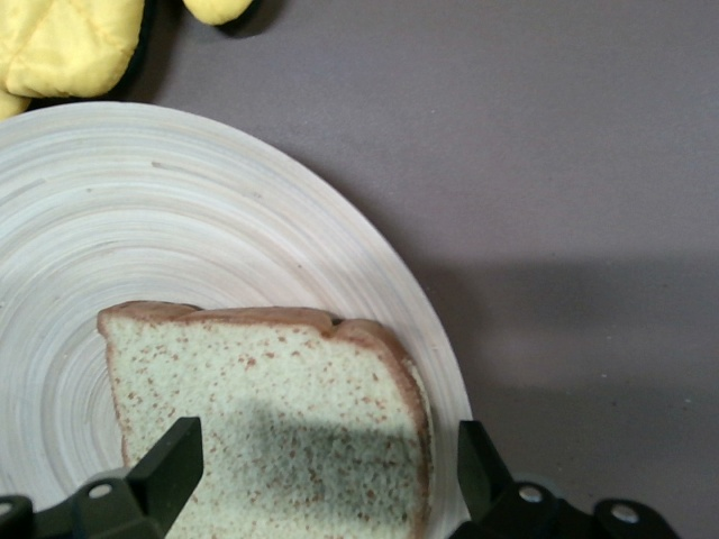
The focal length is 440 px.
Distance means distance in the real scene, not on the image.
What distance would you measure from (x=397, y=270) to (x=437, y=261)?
43 millimetres

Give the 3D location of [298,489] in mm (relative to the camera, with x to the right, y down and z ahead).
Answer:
(-25, 86, 171)

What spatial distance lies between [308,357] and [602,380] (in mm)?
128

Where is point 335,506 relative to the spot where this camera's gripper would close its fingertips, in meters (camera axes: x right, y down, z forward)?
(0.000, 0.031, 0.003)

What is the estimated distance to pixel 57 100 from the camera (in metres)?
0.20

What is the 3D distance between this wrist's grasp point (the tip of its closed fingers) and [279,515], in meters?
0.05

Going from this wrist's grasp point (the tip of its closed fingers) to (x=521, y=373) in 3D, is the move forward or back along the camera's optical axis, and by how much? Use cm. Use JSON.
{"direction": "forward", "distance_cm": 2.9}

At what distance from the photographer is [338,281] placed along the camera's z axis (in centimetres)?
17.0

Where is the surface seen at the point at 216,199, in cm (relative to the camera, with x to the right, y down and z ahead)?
(-6.0, -2.9, 17.7)

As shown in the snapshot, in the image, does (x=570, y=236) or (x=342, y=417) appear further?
(x=570, y=236)

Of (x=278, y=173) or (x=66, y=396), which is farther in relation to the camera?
(x=66, y=396)

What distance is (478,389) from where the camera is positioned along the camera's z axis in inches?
7.74

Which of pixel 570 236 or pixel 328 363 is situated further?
pixel 570 236

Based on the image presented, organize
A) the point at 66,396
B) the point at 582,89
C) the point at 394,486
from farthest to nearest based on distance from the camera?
the point at 66,396, the point at 582,89, the point at 394,486

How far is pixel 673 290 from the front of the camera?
0.18m

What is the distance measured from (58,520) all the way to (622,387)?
0.20m

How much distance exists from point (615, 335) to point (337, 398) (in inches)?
4.78

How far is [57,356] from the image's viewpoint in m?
0.21

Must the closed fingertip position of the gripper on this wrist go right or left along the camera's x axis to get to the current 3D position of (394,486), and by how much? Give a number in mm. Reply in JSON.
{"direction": "right", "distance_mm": 23}

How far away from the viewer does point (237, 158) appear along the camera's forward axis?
16.5 centimetres

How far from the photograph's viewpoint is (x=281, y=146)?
20.1cm

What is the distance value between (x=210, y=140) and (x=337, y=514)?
15.2 cm

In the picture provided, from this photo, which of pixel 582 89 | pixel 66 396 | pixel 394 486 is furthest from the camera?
pixel 66 396

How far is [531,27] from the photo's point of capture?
0.18 meters

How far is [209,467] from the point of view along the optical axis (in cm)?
18.2

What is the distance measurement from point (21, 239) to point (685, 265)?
0.29 metres

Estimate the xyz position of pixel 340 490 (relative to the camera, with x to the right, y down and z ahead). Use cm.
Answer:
(-0.8, 8.3, 16.5)
